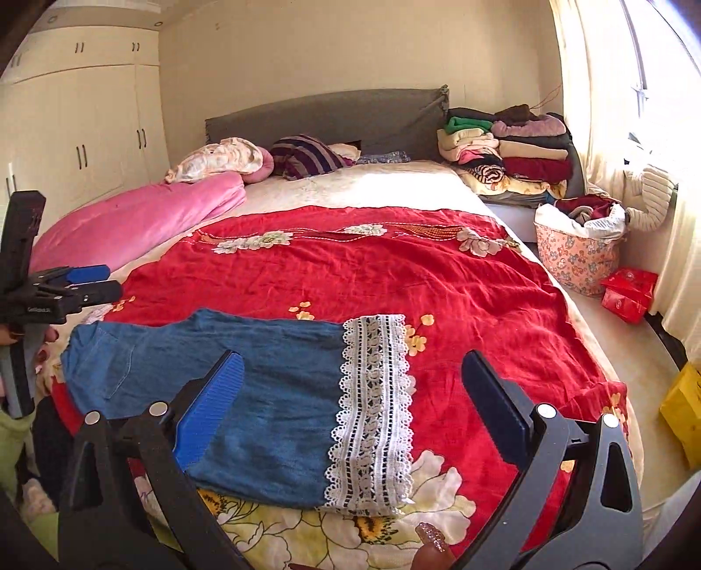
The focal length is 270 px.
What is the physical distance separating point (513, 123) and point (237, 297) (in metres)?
1.855

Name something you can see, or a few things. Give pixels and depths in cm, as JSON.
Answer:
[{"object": "headboard", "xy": [333, 119], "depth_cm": 187.9}]

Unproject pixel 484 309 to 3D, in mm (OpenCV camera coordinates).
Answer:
(189, 41, 344)

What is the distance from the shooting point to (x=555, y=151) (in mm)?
1179

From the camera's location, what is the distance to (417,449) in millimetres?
192

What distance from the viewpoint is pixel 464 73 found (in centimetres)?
165.9

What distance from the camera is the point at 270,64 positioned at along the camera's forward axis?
181.7cm

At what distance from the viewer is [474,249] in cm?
47.2

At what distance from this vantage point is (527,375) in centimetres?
23.9

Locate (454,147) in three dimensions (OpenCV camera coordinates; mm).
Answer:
(670, -845, 1495)

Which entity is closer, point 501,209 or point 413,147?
point 501,209

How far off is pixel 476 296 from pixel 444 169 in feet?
4.276

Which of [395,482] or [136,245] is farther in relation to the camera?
[136,245]

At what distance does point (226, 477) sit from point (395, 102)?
226.1 cm

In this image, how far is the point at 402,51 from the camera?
65.22 inches

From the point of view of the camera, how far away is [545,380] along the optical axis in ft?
0.741

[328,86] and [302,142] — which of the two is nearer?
[302,142]

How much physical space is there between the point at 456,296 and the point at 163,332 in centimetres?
42.3
